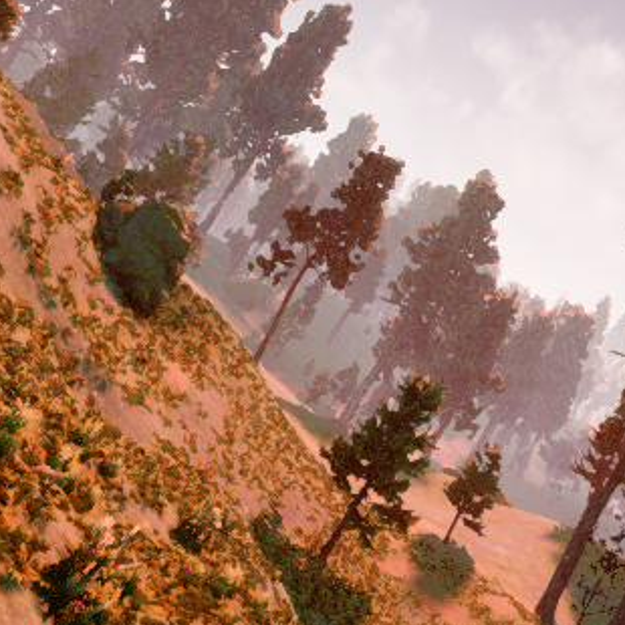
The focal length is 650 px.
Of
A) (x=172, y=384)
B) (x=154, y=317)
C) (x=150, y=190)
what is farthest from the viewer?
(x=150, y=190)

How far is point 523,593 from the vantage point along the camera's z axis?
37338mm

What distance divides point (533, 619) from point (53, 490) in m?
30.4

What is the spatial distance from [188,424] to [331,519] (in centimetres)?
1148

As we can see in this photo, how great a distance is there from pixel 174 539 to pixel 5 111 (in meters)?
13.8

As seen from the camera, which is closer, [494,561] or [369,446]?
[369,446]

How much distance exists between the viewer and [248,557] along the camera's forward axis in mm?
15485

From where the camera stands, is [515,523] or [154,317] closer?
[154,317]

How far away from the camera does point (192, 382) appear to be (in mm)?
26121

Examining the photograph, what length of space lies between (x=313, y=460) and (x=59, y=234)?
67.8 ft

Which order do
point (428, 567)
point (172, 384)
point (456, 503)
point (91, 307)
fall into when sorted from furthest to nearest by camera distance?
point (456, 503) > point (428, 567) > point (172, 384) > point (91, 307)

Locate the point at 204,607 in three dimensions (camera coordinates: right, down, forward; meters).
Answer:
(-1.44, 4.32, 10.97)

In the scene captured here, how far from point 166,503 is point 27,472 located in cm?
690

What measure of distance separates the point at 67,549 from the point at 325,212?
2142 inches

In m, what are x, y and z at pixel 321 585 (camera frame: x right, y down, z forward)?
(0.73, 10.59, 27.85)

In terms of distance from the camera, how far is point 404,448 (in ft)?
89.5

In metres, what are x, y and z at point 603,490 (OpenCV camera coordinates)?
(16.01, 9.69, 34.44)

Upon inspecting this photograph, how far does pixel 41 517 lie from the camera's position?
753 centimetres

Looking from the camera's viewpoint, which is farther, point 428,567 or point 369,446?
point 428,567

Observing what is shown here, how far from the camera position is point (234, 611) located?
1214 cm

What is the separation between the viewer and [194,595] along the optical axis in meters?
11.0

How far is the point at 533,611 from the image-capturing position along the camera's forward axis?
34.4 metres

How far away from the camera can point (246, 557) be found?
15.3 metres
